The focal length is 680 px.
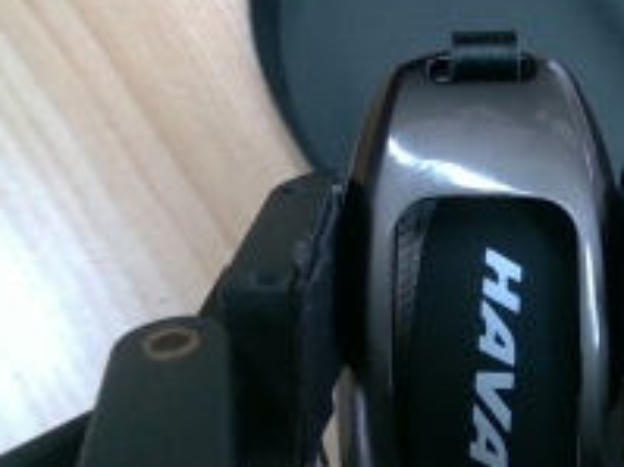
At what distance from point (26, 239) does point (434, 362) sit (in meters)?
0.168

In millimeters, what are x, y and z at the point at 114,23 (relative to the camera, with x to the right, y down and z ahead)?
(-60, -66, 220)

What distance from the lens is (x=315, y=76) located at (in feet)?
0.672

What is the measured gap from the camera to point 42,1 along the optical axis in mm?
225

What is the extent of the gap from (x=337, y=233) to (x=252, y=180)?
0.118m

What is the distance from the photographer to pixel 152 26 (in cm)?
21.8

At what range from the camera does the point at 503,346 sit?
3.32 inches

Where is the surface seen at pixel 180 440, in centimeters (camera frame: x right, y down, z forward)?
(-1.0, 1.7, 5.9)

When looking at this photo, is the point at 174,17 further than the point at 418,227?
Yes

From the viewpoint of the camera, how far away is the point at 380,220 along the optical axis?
3.52 inches

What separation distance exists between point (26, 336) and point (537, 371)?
0.175 m

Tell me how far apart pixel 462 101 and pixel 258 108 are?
122 millimetres

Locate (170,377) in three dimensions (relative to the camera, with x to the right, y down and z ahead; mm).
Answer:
(-12, 13, 66)

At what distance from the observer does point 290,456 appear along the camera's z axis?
7.7cm

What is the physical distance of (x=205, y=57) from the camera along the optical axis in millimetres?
213

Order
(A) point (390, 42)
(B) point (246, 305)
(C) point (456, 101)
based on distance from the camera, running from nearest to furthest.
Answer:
(B) point (246, 305)
(C) point (456, 101)
(A) point (390, 42)

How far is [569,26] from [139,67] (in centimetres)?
13.2

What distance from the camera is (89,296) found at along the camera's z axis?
21.5 centimetres

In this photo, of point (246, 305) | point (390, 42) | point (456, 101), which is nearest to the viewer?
point (246, 305)

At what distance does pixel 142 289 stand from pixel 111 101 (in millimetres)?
58

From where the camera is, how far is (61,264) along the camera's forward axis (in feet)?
0.715
